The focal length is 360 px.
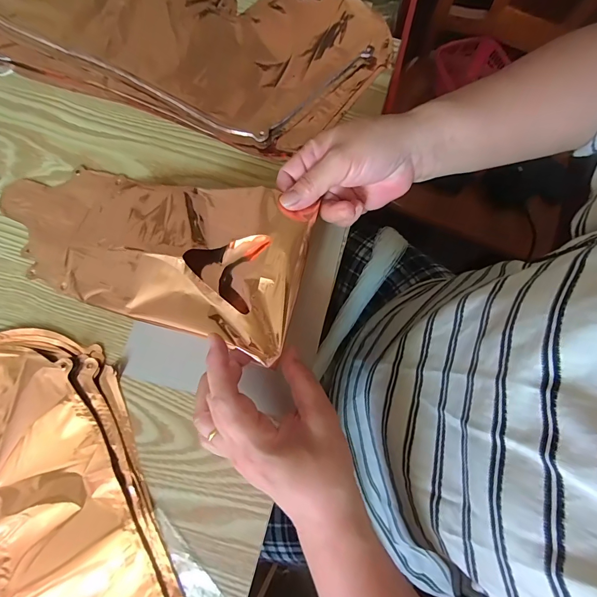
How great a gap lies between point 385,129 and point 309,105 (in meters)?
0.141

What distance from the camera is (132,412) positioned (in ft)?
1.007

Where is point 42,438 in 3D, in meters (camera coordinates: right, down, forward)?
(-0.206, 0.111, 0.291)

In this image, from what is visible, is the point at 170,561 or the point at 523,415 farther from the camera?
the point at 170,561

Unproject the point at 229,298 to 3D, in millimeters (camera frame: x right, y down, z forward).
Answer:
(-55, -1, 284)

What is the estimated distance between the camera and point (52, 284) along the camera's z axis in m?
0.324

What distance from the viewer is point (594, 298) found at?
205mm

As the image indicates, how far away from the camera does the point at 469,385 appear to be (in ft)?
0.879

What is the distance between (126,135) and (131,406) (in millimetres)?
265

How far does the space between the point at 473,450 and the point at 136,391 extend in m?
0.262

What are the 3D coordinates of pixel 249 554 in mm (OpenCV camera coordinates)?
(-39, 197, 294)

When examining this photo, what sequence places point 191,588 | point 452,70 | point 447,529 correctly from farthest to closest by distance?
point 452,70 → point 191,588 → point 447,529

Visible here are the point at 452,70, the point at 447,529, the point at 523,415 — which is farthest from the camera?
the point at 452,70

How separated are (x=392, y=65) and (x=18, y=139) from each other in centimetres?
40.4

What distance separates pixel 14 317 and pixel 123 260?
0.117 metres

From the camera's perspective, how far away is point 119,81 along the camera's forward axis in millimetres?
360

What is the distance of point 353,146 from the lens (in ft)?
0.841

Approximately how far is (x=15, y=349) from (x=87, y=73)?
0.956 ft

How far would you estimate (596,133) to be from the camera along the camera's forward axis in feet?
0.935

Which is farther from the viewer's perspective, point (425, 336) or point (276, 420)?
point (425, 336)

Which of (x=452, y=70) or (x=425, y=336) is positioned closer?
(x=425, y=336)

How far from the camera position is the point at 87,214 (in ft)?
1.098

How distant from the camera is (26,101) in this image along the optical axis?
14.01 inches
